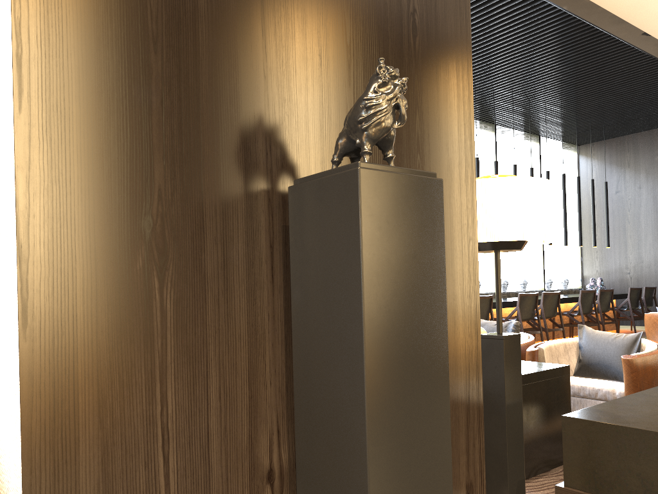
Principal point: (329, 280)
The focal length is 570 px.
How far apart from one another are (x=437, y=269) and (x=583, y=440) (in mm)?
1061

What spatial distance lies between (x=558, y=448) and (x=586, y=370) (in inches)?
34.2

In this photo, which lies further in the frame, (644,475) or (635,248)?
(635,248)

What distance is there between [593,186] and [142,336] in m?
11.0

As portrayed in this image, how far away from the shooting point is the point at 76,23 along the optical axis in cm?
104

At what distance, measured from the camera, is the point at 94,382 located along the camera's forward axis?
1.04 m

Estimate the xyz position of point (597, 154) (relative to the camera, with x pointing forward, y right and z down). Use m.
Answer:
(12.23, 5.77, -2.72)

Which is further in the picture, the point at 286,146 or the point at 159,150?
the point at 286,146

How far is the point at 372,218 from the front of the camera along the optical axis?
108 centimetres

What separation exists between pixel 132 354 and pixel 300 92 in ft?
2.33

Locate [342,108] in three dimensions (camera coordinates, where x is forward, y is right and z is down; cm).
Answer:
(142, 3, -43)

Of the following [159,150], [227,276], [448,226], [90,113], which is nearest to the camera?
[90,113]

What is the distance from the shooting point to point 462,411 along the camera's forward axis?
1681mm

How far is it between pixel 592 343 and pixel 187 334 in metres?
3.22

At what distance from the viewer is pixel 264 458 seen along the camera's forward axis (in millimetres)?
1259

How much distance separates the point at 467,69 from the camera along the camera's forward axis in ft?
5.70

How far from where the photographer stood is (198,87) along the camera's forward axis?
46.7 inches

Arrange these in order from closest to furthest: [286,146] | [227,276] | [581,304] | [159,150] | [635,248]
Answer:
[159,150]
[227,276]
[286,146]
[581,304]
[635,248]

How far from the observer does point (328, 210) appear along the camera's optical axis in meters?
1.14

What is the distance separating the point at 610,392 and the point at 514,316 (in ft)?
16.4

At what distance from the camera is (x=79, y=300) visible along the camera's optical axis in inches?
40.5

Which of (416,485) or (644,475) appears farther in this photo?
(644,475)

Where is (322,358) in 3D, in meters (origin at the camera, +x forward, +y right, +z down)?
(1.17, -0.01, 0.16)
